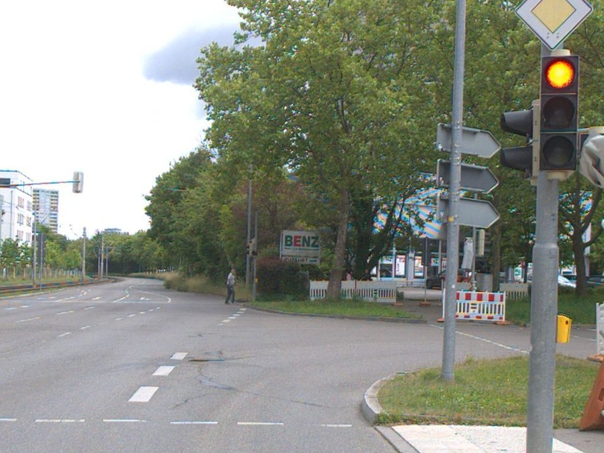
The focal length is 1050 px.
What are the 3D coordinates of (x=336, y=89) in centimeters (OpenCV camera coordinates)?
(140, -532, 4314)

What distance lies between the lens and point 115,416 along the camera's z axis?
11.1 metres

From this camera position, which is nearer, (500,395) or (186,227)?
(500,395)

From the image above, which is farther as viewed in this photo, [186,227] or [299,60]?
[186,227]

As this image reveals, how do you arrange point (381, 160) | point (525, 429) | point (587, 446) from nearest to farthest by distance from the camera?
point (587, 446), point (525, 429), point (381, 160)

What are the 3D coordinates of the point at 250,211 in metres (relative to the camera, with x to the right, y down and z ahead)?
(-2.82, -0.81, 57.76)

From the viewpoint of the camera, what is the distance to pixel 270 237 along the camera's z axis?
190 feet

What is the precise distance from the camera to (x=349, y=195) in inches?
1858

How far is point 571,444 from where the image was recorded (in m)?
9.69

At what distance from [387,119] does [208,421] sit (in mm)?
32302

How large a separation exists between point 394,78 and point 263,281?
45.3ft

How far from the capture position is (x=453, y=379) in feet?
45.9

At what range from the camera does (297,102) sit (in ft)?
141

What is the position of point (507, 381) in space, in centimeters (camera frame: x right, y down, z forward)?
(285, 205, 1457)

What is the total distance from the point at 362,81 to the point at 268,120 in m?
4.60

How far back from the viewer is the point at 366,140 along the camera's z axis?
44754mm

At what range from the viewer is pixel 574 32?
795 cm

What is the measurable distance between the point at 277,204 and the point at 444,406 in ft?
159

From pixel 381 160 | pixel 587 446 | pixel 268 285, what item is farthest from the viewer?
pixel 268 285

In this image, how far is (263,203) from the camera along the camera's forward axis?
189 ft

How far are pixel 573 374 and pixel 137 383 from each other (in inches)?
257

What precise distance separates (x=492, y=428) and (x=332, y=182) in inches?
1436

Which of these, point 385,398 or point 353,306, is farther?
point 353,306
